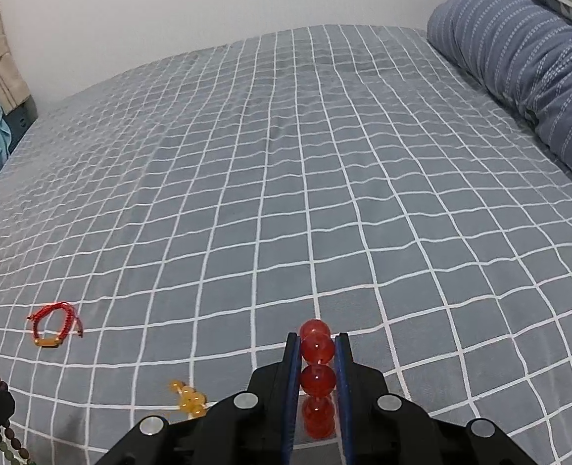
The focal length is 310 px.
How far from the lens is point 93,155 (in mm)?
555

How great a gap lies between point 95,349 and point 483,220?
396mm

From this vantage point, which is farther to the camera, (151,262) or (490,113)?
(490,113)

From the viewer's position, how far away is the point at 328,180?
35.1 centimetres

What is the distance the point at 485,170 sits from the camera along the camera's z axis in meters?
0.332

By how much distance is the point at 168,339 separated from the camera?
0.223 meters

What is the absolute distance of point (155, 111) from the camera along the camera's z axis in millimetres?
644

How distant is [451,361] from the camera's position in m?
0.173

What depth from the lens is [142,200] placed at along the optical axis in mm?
383

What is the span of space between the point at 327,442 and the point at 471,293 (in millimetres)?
158

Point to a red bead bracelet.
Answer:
(316, 377)

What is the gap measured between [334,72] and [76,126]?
735 millimetres

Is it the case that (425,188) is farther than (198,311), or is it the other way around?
(425,188)

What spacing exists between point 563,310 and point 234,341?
0.900 ft

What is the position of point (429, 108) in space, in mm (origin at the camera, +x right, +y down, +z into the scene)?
(252, -235, 480)

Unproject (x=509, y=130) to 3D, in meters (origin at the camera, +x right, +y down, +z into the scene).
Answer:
(0.384, -0.196, 0.413)

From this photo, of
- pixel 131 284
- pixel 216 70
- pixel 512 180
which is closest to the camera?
pixel 131 284

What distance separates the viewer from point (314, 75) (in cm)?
63.2
